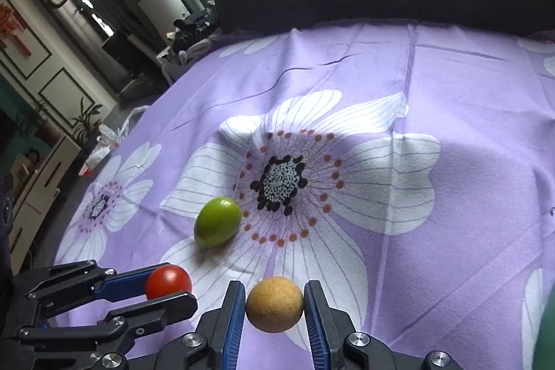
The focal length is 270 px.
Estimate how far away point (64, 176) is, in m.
1.61
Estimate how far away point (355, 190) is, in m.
0.18
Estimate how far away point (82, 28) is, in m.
1.46
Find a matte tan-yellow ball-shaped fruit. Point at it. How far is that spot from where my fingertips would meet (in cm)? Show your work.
Where the fingertips would meet: at (276, 293), depth ≈ 12.9 cm
Matte tan-yellow ball-shaped fruit: at (274, 302), depth ≈ 10.9 cm
Ahead = object depth − fingertip depth = 10.9 − 12.9 = -2.0 cm
Right of the fingertips ≈ -0.1 cm
Down from the fingertips ≈ -0.2 cm
Distance = √(ahead² + right² + down²) = √((-2.0)² + (-0.1)² + (-0.2)²) = 2.0 cm
